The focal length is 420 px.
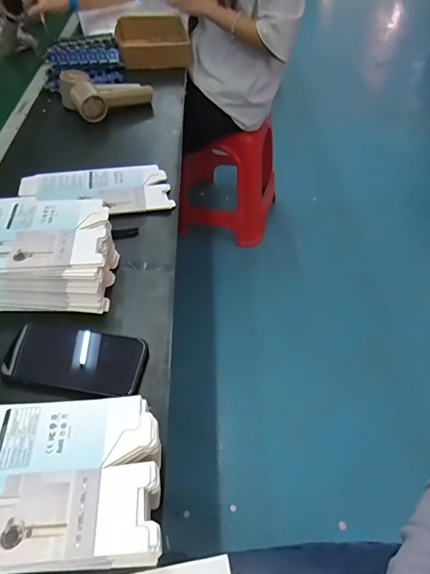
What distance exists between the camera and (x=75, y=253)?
0.479 metres

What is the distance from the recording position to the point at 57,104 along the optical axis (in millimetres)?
841

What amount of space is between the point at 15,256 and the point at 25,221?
6.3 centimetres

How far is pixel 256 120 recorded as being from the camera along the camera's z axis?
4.375 feet

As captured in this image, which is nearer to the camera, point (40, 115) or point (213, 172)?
point (40, 115)

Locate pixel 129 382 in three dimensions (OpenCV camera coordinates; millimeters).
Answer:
(-90, 101, 440)

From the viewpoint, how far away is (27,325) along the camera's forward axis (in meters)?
0.492

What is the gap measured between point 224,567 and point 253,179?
4.388 feet

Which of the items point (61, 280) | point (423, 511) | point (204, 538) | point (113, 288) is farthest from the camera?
point (204, 538)

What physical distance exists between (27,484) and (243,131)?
49.77 inches

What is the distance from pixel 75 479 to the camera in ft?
1.028

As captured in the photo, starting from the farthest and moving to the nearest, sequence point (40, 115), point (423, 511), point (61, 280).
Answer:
point (40, 115) → point (61, 280) → point (423, 511)

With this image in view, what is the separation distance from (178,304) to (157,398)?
112.0 centimetres

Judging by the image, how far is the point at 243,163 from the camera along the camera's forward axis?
144.4cm

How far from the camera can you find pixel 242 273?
1742 mm

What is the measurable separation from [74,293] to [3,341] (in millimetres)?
96

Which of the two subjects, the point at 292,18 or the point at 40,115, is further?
the point at 292,18

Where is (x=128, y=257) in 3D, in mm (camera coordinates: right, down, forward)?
(-118, -40, 570)

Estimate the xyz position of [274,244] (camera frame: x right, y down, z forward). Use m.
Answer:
(0.249, -0.177, 1.728)

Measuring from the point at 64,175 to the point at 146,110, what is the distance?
29.2cm

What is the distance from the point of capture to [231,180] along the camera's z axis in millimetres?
1835

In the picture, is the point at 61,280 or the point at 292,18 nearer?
the point at 61,280

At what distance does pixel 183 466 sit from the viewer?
41.49 inches
